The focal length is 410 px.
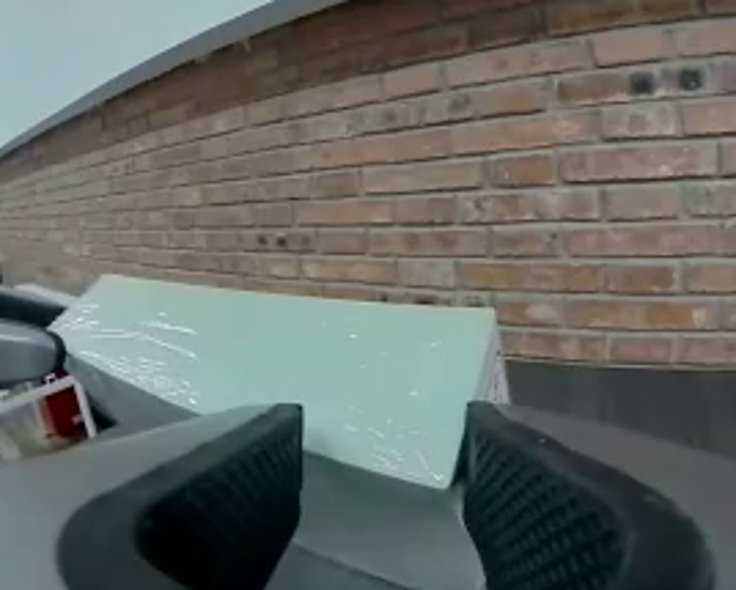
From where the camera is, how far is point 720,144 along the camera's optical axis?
0.45m

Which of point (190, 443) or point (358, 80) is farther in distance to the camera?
point (358, 80)

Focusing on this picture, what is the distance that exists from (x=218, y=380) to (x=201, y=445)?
0.195 ft

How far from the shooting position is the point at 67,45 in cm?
101.0

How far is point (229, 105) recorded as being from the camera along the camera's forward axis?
88.9 cm

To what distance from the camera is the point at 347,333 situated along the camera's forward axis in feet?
0.45

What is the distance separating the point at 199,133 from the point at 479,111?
72.6 centimetres

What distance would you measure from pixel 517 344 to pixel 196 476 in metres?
0.70

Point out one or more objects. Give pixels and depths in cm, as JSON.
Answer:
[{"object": "box", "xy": [289, 363], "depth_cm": 13.8}]

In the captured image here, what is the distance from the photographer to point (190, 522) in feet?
0.24

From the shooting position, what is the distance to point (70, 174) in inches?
56.98

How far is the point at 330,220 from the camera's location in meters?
0.83

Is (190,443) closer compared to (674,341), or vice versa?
(190,443)

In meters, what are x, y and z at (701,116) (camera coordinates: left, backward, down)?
(-0.479, -0.452, -0.232)

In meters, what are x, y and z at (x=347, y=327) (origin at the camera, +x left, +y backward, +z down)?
(0.007, -0.137, 0.011)

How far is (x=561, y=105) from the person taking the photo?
548mm

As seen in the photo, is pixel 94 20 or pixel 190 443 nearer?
pixel 190 443

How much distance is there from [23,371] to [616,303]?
704 millimetres
